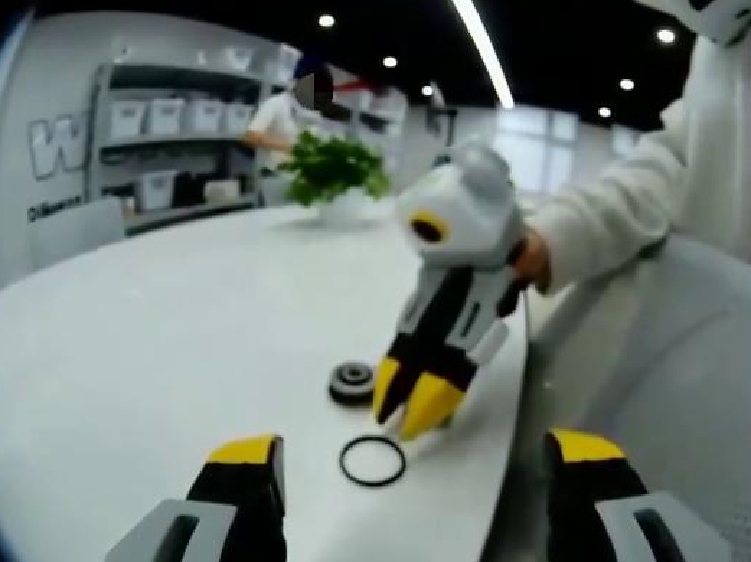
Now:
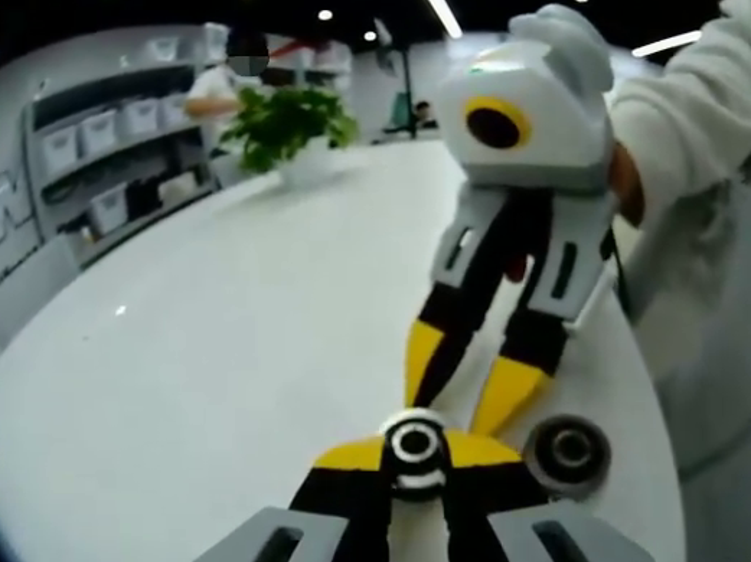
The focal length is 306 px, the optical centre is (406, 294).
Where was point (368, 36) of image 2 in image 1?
[425, 91]
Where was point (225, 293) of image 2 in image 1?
[263, 288]
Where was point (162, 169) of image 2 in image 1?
[211, 168]
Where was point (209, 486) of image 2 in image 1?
[233, 380]
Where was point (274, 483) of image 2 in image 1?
[274, 384]
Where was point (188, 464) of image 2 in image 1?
[222, 369]
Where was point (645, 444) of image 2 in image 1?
[495, 423]
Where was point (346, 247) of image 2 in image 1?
[354, 280]
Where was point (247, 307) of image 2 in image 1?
[278, 300]
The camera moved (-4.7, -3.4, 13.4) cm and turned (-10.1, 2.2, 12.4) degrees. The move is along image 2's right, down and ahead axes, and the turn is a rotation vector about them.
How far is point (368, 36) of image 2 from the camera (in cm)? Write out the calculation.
Match in image 1: (425, 91)
Lens distortion: too large to triangulate
Depth by eye ≈ 345.8 cm
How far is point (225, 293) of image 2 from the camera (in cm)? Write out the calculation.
Match in image 1: (263, 288)
Lens distortion: too large to triangulate
Depth by eye ≈ 29.2 cm
